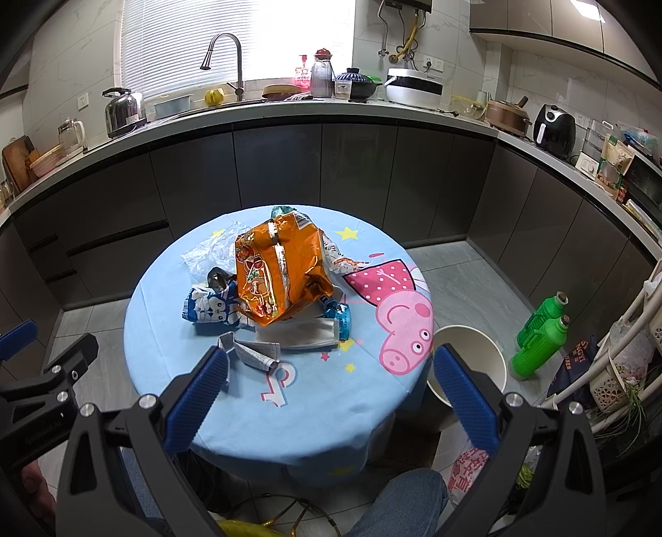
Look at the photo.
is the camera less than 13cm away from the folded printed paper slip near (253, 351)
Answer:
no
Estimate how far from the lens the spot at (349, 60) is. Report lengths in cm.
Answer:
about 111cm
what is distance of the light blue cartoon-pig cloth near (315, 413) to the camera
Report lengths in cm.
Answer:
about 27cm
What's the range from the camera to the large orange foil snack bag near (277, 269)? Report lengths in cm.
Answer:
about 35cm
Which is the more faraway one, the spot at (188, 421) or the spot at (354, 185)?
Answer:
the spot at (354, 185)
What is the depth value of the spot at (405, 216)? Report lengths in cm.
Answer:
about 129cm
